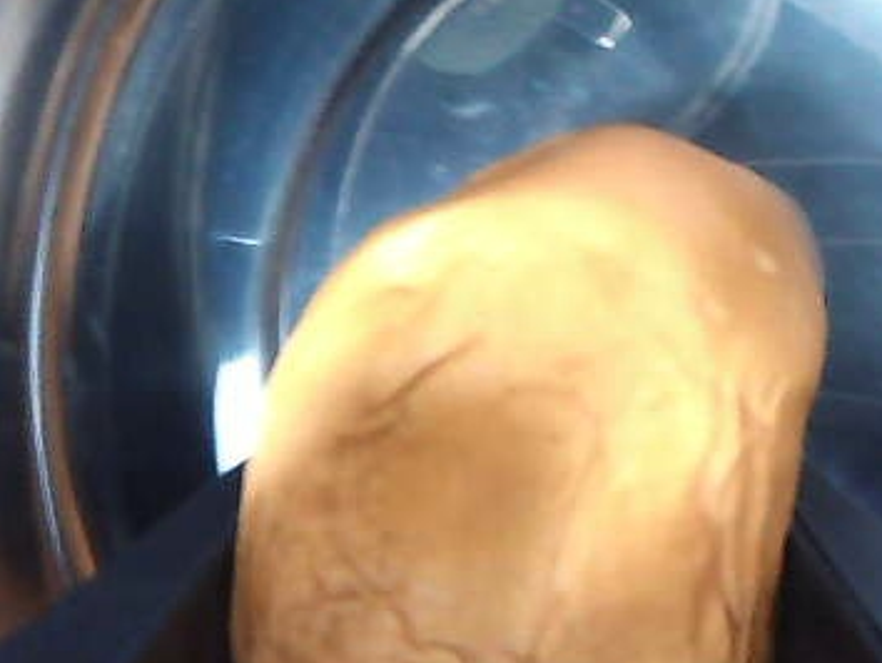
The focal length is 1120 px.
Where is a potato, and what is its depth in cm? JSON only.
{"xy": [526, 437], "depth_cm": 9.1}
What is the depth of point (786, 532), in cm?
9.6
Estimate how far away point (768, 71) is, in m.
0.166
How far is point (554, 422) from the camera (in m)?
0.091
